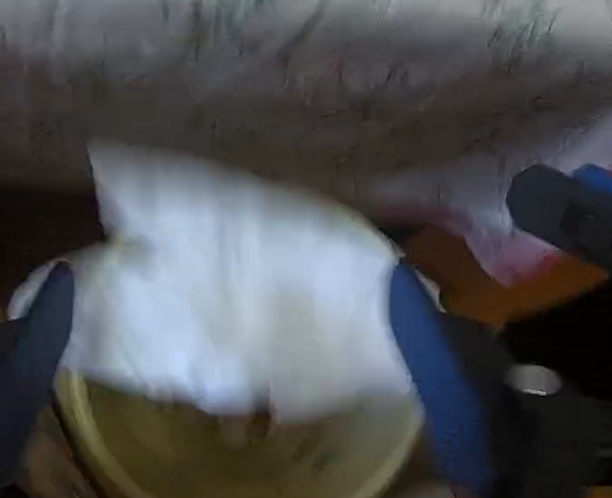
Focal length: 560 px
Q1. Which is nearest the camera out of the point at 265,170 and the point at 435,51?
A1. point at 435,51

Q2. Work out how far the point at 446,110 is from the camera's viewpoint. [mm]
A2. 246

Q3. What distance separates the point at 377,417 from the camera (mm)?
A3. 377

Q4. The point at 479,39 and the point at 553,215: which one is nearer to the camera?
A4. point at 553,215

